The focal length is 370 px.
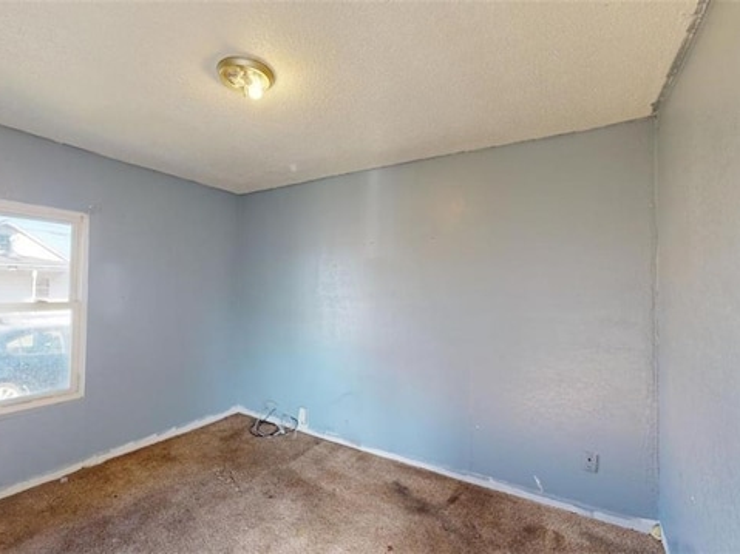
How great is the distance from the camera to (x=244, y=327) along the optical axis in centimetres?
373

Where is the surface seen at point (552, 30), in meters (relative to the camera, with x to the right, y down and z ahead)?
(0.68, -0.93, 1.42)

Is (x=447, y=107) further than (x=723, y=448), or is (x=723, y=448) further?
(x=447, y=107)

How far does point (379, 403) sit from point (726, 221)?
2.31 metres

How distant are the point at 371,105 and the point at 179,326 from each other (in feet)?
8.24

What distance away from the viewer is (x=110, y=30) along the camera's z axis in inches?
53.1

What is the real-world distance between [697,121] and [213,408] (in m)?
3.90

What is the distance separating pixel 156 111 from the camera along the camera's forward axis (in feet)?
6.52

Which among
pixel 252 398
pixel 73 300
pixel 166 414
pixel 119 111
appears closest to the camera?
pixel 119 111

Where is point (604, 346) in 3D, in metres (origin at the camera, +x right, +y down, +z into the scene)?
(1.32, 0.39, 2.17)

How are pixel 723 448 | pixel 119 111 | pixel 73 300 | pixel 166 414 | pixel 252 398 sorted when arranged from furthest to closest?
pixel 252 398
pixel 166 414
pixel 73 300
pixel 119 111
pixel 723 448

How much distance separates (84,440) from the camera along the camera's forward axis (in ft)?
8.24

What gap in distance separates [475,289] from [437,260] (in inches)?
13.1

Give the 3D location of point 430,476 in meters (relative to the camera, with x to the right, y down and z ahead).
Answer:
(0.41, 1.39, 2.59)

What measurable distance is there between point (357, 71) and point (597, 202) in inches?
61.1

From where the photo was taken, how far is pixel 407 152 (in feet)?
8.59

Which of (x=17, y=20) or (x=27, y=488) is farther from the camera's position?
(x=27, y=488)

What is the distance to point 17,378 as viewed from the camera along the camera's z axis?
222 cm

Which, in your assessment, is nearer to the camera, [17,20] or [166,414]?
[17,20]

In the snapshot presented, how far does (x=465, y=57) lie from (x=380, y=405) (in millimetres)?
2359

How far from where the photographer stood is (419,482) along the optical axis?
2.51 meters

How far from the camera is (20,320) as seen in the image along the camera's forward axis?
2.24 metres

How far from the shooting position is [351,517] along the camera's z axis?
2123mm
